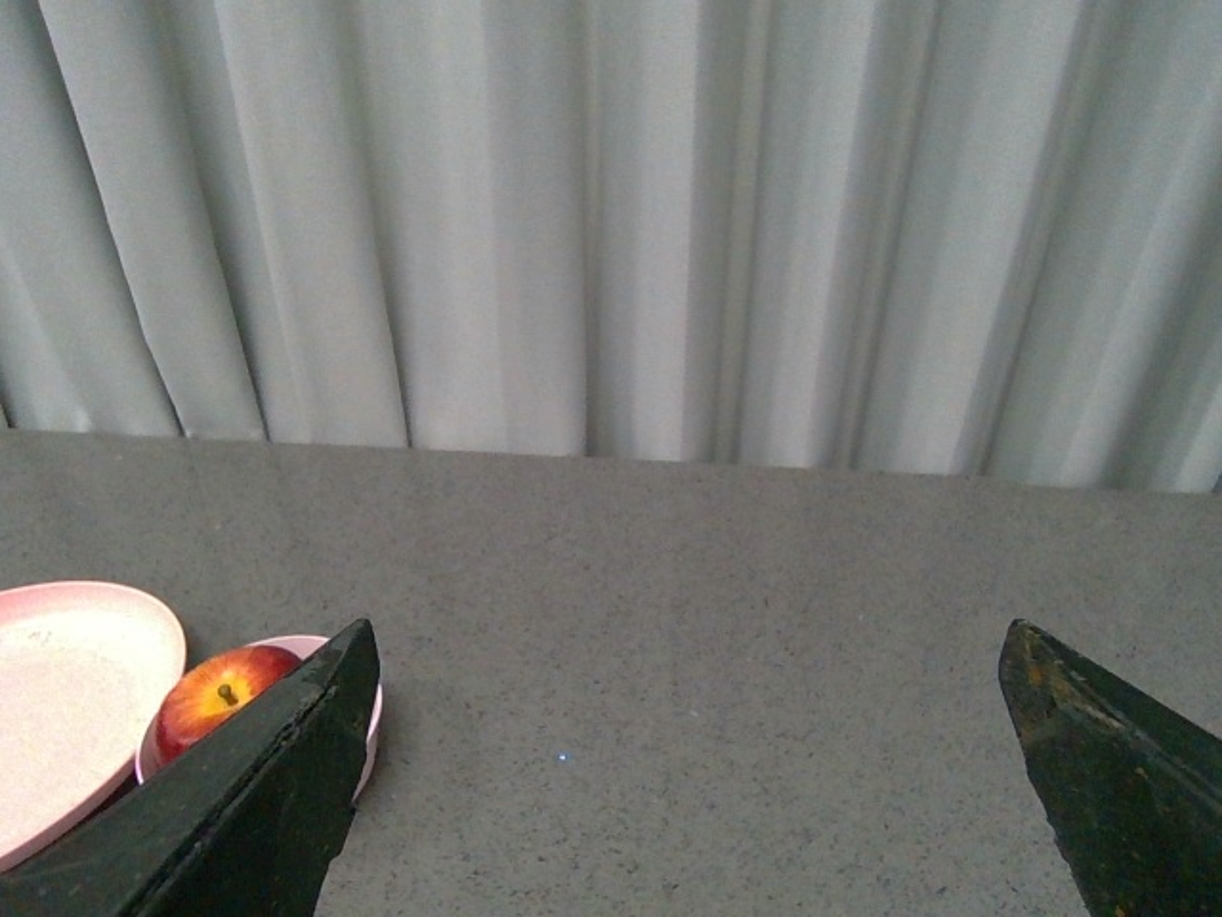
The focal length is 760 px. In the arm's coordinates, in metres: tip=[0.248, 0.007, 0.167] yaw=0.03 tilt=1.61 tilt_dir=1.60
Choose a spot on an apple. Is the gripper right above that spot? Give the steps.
Apple: at (235, 677)
Spot straight below the gripper: below the image
Error right in the image ≈ -0.198 m
Error up in the image ≈ 0.202 m
Image right, in the arm's axes = (cos(yaw), sin(yaw)) = (cos(0.03), sin(0.03)) = (1.000, 0.030)
Image up, in the arm's axes = (-sin(yaw), cos(yaw)) = (-0.030, 1.000)
Move = error right × image right + error up × image up = -0.198 × (1.000, 0.030) + 0.202 × (-0.030, 1.000) = (-0.204, 0.196) m
Goal = tip + move = (0.248, 0.007) + (-0.204, 0.196) = (0.044, 0.203) m
Length of the move = √((-0.204)² + 0.196²) = 0.283 m
Lined up (within 0.02 m)? 0.283 ≥ 0.02, so no
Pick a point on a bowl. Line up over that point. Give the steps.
Bowl: at (146, 753)
Spot straight below the gripper: below the image
Error right in the image ≈ -0.249 m
Error up in the image ≈ 0.192 m
Image right, in the arm's axes = (cos(yaw), sin(yaw)) = (cos(0.03), sin(0.03)) = (1.000, 0.030)
Image up, in the arm's axes = (-sin(yaw), cos(yaw)) = (-0.030, 1.000)
Move = error right × image right + error up × image up = -0.249 × (1.000, 0.030) + 0.192 × (-0.030, 1.000) = (-0.255, 0.185) m
Goal = tip + move = (0.248, 0.007) + (-0.255, 0.185) = (-0.007, 0.192) m
Length of the move = √((-0.255)² + 0.185²) = 0.315 m
Lined up before moving (within 0.02 m)? 0.315 ≥ 0.02, so no
